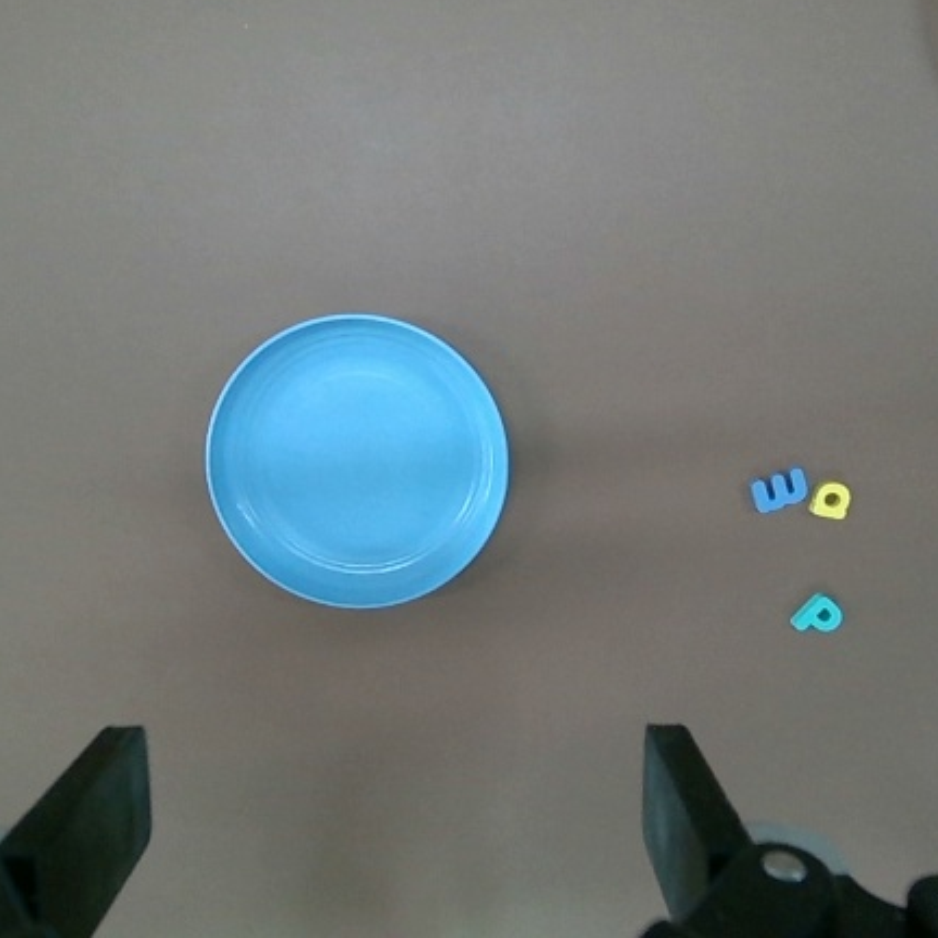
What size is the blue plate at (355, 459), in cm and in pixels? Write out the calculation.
Physical size ≈ 19.7 cm
Edges: (207, 461), (506, 461)
Size in the image = 506 - 207 = 299 px
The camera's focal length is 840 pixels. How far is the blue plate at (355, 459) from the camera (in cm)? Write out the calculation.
Depth = focal length · physical size / size in the image = 840 · 19.7 / 299 = 55.3 cm
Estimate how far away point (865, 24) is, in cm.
53.0
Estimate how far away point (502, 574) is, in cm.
59.4
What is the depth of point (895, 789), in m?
0.63
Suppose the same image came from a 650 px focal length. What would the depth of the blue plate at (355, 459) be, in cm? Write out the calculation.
Depth = focal length · physical size / size in the image = 650 · 19.7 / 299 = 42.8 cm
